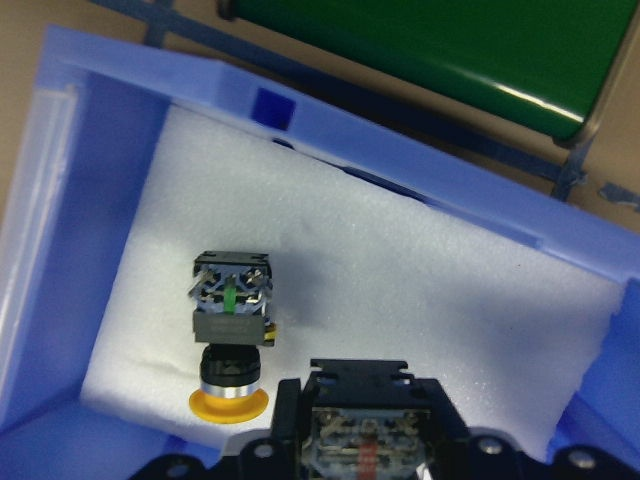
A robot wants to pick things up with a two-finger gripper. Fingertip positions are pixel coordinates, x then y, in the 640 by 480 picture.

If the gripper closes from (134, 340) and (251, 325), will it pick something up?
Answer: No

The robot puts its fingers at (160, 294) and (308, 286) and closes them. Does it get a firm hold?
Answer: Yes

